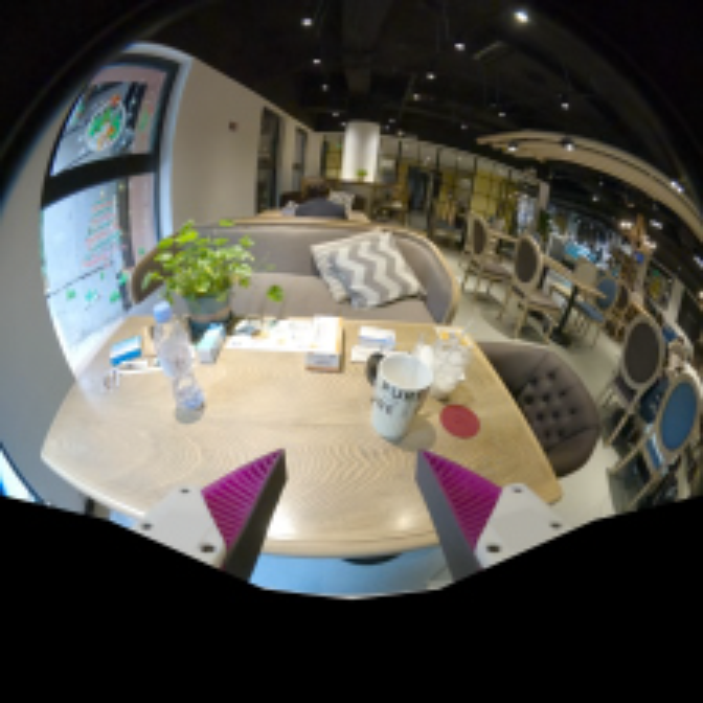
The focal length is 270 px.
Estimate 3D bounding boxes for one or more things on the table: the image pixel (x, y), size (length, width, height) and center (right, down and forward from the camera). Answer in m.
white mug: [403, 381], [0.119, 0.098, 0.130], [0.067, 0.077, 0.474] m

